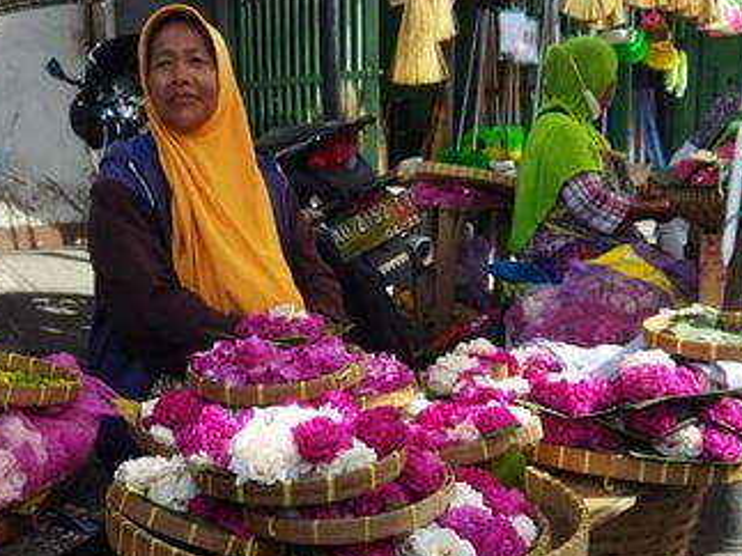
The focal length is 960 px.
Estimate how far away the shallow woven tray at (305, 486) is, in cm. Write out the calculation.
Endpoints: (200, 490), (403, 470)
Real span ≈ 27.7 cm
Apparent span = √((403 - 200)² + (490 - 470)²) = 204 px
Depth = focal length · real span / apparent span = 960 · 27.7 / 204 = 130.4 cm
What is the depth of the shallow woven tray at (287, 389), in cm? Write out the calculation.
Endpoints: (186, 387), (365, 373)
Real span ≈ 32.2 cm
Apparent span = √((365 - 186)² + (387 - 373)²) = 180 px
Depth = focal length · real span / apparent span = 960 · 32.2 / 180 = 171.7 cm
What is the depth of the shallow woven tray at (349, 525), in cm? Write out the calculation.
Endpoints: (248, 527), (454, 492)
Real span ≈ 28.5 cm
Apparent span = √((454 - 248)² + (527 - 492)²) = 209 px
Depth = focal length · real span / apparent span = 960 · 28.5 / 209 = 130.9 cm
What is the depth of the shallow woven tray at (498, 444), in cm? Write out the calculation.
Endpoints: (445, 461), (542, 433)
Real span ≈ 18.2 cm
Apparent span = √((542 - 445)² + (461 - 433)²) = 101 px
Depth = focal length · real span / apparent span = 960 · 18.2 / 101 = 173.0 cm
